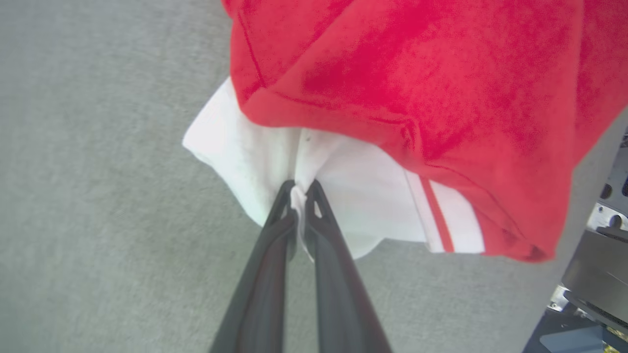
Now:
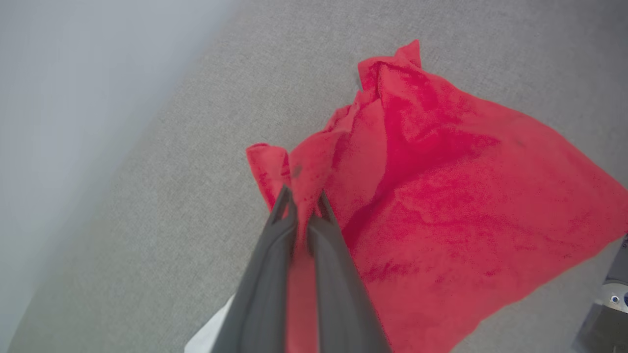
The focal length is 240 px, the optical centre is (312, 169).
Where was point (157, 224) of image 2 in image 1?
out of view
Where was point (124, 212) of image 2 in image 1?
out of view
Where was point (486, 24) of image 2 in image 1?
out of view
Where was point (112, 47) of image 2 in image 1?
out of view
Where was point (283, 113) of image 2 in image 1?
[51, 122]
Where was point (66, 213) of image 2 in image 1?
out of view
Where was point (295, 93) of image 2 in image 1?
[59, 75]
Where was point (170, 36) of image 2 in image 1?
out of view
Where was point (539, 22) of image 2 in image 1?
out of view
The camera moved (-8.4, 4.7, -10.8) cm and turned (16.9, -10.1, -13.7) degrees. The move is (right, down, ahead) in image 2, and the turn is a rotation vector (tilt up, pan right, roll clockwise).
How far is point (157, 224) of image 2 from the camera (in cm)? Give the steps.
Same point in image 1: out of view, so can't triangulate
Estimated depth ≈ 26.8 cm
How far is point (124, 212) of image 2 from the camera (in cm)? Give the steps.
Same point in image 1: out of view, so can't triangulate
Estimated depth ≈ 28.8 cm
